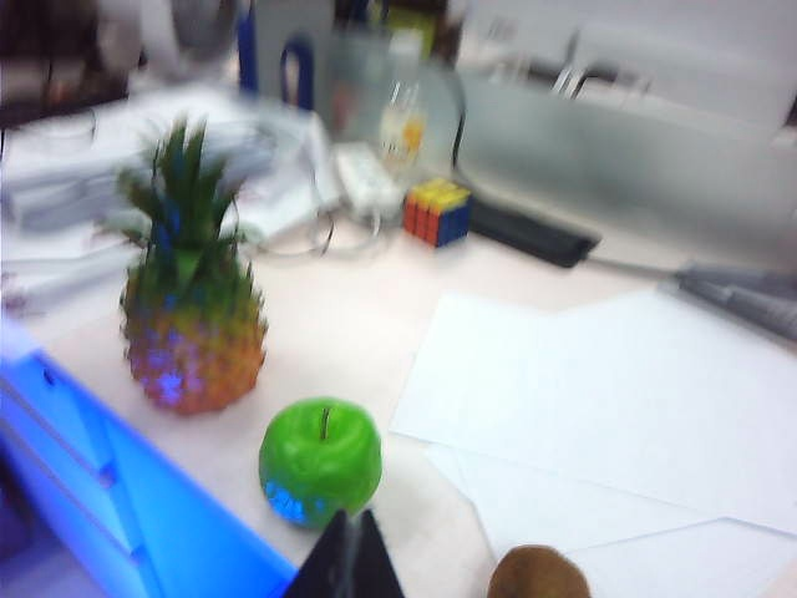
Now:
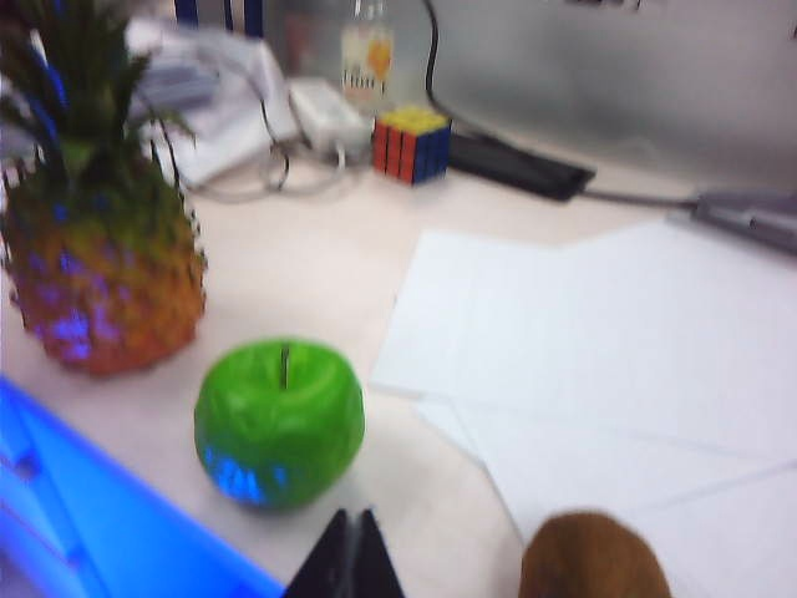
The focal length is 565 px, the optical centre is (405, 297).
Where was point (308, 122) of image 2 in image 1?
[350, 188]
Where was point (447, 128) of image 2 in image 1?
[468, 202]
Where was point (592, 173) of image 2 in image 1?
[594, 243]
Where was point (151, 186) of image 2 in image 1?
[233, 277]
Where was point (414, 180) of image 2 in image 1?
[437, 244]
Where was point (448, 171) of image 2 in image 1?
[469, 235]
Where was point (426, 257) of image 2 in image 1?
[443, 319]
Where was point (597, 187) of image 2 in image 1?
[598, 255]
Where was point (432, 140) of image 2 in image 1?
[455, 212]
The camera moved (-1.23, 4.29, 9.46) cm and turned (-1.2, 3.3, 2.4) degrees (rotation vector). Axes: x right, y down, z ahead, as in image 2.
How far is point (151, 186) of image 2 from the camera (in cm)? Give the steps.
Match in image 1: (233, 277)
Lens distortion: small
Without the rotation = (233, 277) rotated by (1.2, -3.3, -2.4) degrees = (196, 273)
Parallax in y = 273 - 186 = 87 px
Pixels from centre = 273 - 297 = -24 px
Depth = (focal length * move down - pixels from centre * move ahead) / parallax = (565 * 4.29 - (-24) * 9.46) / 87 = (2423.85 - (-227.04)) / 87 = 2650.89 / 87 = 30.5 cm
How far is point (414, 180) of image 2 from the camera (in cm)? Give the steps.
Match in image 1: (437, 244)
Lens distortion: small
Without the rotation = (437, 244) rotated by (1.2, -3.3, -2.4) degrees = (402, 232)
Parallax in y = 232 - 180 = 52 px
Pixels from centre = 232 - 297 = -65 px
Depth = (focal length * move down - pixels from centre * move ahead) / parallax = (565 * 4.29 - (-65) * 9.46) / 52 = (2423.85 - (-614.9)) / 52 = 3038.75 / 52 = 58.4 cm
